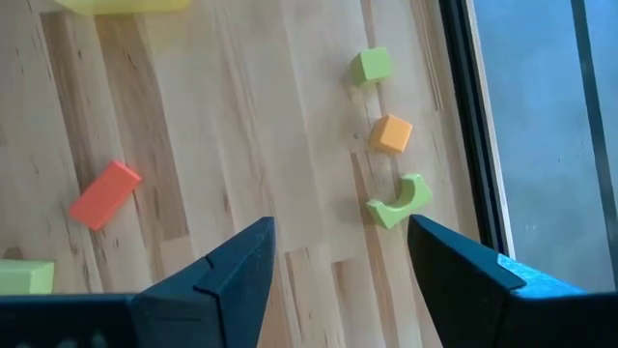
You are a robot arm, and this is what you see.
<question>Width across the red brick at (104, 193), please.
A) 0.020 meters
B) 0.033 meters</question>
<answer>B</answer>
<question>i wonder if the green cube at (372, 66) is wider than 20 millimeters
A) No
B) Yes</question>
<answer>B</answer>
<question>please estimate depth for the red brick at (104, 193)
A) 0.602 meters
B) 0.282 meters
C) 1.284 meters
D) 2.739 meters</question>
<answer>B</answer>
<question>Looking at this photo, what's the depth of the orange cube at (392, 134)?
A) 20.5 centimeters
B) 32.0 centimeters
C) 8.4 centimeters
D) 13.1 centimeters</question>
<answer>B</answer>
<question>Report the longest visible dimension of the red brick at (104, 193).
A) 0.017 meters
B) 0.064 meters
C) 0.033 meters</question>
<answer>B</answer>
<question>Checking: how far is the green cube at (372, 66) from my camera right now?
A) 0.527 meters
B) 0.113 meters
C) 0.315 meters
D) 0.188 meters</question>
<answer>C</answer>
